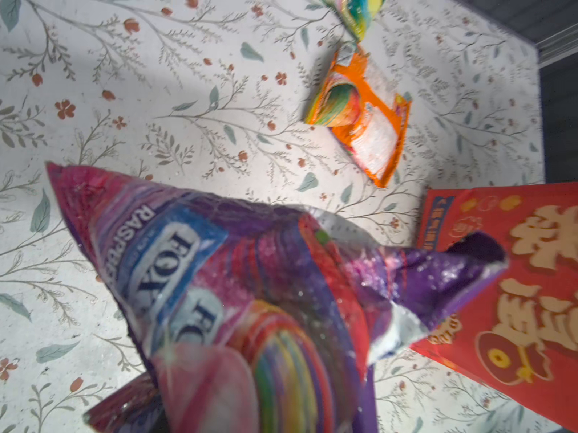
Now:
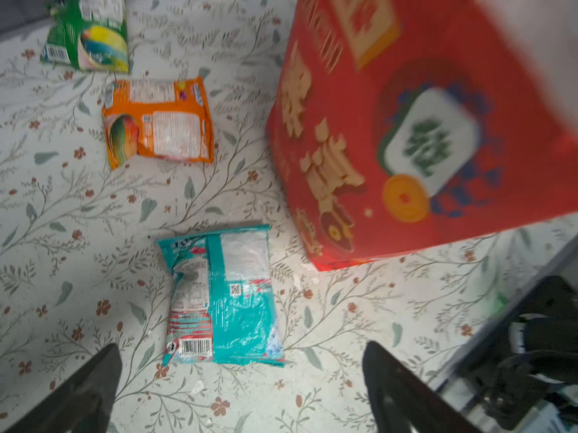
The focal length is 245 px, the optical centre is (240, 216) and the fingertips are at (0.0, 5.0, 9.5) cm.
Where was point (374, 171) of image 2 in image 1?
out of view
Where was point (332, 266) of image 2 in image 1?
[428, 355]
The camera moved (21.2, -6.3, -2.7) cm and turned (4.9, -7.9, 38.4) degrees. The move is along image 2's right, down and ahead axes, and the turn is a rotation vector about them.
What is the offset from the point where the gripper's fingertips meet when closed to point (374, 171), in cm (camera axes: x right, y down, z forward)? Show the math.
In image 1: out of view, so can't triangulate
Estimated depth ≈ 14.8 cm
Right of the camera = (x − centre x) × depth / focal length = (374 − 240) × 14.8 / 245 = 8.1 cm
Down from the camera = (y − centre y) × depth / focal length = (171 − 216) × 14.8 / 245 = -2.7 cm
Offset = (right, down, depth) − fingertips = (8.1, -2.7, 14.8) − (0.0, 5.0, 9.5) = (8.1, -7.7, 5.3) cm
Would the fingertips close on that exact spot? no
